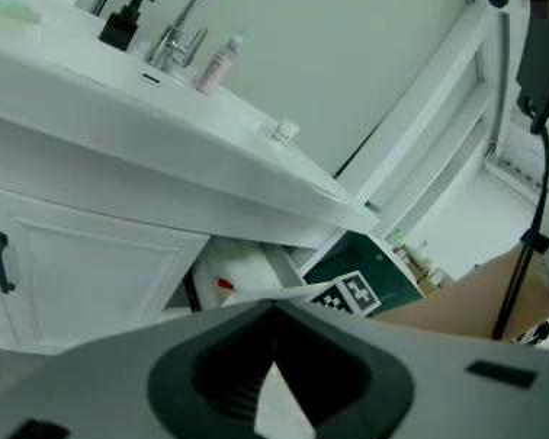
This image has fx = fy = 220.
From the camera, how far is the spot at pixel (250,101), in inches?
33.6
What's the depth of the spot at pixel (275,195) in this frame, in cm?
26.9
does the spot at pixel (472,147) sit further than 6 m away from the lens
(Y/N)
N
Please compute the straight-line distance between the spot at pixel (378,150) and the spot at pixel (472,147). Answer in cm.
218.3
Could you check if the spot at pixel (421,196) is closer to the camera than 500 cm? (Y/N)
Y
